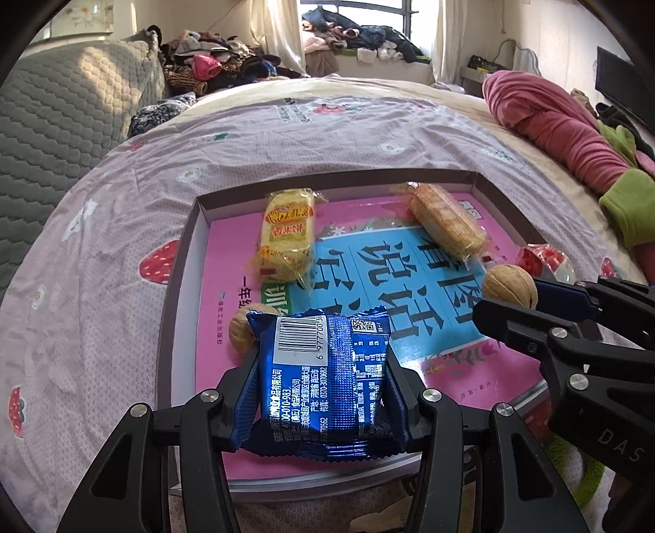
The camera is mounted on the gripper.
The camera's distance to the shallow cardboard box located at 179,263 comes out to 6.3 inches.
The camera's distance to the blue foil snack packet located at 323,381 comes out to 3.6 inches.
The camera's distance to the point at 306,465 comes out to 4.1 inches.
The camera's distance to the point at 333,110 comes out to 17.6 inches.
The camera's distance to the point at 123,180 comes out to 12.0 inches.
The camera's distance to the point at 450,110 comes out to 20.4 inches.
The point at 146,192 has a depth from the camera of 10.5 inches.
